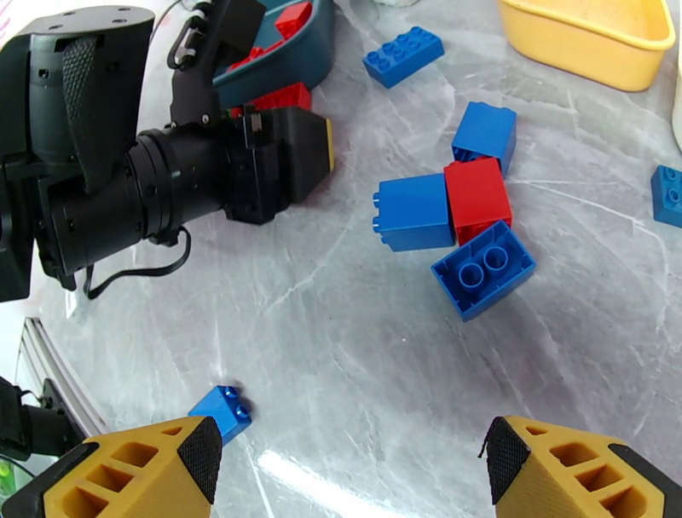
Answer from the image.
When shrinking the frame from the right edge only, which survives the crop longest, the blue lego located at x=486, y=132 or the small blue brick located at x=221, y=405? the small blue brick
When swapping the small blue brick located at x=221, y=405 and the blue lego located at x=486, y=132, which object travels toward the right of the frame: the small blue brick located at x=221, y=405 or the blue lego located at x=486, y=132? the small blue brick
